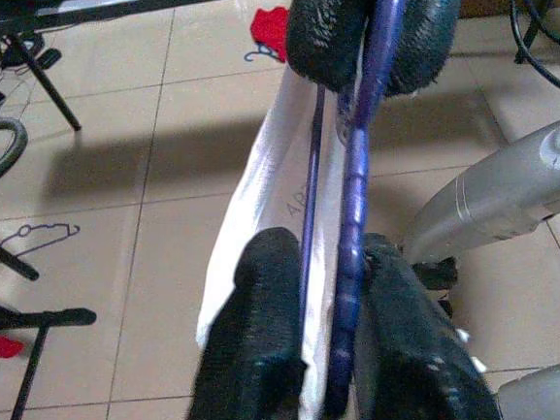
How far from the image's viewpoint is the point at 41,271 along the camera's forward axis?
1.088 m

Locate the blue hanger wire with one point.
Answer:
(345, 275)

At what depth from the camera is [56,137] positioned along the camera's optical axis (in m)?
1.367

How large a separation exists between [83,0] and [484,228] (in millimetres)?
557

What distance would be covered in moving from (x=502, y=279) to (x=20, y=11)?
40.98 inches

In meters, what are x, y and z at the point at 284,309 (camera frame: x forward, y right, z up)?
(0.067, 0.001, -0.017)

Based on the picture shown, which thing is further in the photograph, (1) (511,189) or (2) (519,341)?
(2) (519,341)

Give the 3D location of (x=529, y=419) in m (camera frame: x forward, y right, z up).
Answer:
(0.304, 0.198, -0.166)

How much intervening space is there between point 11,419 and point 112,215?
540 mm

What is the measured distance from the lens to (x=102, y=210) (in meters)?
1.171

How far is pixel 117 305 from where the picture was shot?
1.006 m

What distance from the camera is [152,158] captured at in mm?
1250

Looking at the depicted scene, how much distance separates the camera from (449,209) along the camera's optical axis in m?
0.501

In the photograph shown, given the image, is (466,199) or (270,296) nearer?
(270,296)

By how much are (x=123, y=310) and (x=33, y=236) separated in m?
0.404

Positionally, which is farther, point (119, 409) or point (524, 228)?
point (119, 409)

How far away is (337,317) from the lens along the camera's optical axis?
0.070m

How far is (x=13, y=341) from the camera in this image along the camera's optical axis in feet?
3.176
